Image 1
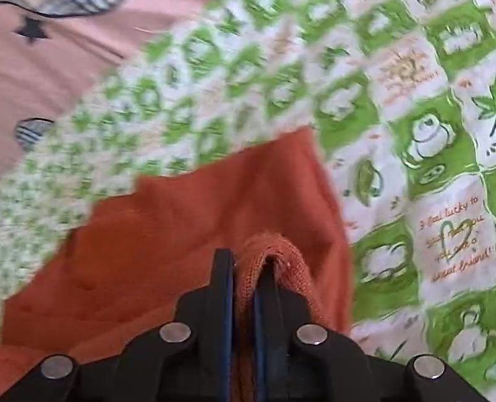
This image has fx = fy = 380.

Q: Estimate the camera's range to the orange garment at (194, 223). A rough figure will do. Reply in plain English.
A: Depth: 27 centimetres.
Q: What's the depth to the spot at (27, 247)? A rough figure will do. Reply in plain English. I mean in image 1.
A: Roughly 48 centimetres.
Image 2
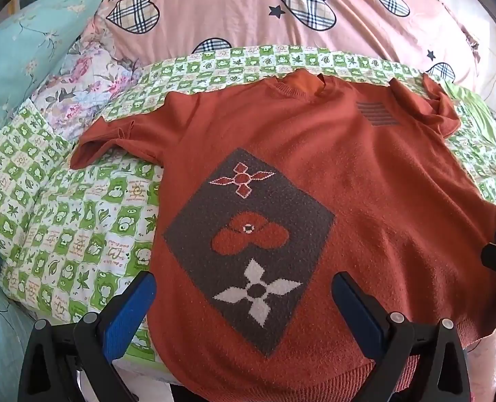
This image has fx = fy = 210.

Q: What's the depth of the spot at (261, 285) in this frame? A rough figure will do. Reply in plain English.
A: The depth is 17 centimetres.
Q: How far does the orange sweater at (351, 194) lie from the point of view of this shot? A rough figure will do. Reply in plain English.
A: Around 22 centimetres.
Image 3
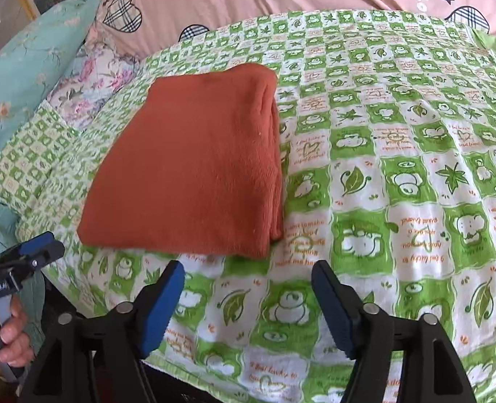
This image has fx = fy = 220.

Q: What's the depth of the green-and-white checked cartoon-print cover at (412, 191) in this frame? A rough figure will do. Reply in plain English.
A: Approximately 12 centimetres.
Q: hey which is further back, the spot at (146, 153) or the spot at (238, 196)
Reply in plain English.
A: The spot at (146, 153) is the more distant one.
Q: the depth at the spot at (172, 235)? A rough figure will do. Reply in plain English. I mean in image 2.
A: Close to 20 centimetres.
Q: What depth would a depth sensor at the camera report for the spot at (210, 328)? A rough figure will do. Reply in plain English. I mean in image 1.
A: 9 centimetres or so.
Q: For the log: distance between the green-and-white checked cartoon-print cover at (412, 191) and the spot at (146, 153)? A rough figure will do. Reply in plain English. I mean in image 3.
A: Just about 25 centimetres.
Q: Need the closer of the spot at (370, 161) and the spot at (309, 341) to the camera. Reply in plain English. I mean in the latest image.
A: That would be the spot at (309, 341).
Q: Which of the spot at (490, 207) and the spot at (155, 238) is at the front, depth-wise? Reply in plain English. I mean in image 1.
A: the spot at (490, 207)
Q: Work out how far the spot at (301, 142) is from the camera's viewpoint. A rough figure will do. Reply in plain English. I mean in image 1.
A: 21 centimetres or so.
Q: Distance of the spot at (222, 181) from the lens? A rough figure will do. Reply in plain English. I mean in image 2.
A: I'd say 25 centimetres.
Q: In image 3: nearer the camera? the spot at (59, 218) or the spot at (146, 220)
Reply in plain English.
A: That's the spot at (146, 220).
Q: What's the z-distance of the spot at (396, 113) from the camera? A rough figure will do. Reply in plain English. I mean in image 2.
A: About 33 centimetres.
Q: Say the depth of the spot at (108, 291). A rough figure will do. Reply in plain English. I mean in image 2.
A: That's 17 centimetres.
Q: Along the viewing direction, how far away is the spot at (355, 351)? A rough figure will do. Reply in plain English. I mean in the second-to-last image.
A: About 12 centimetres from the camera.
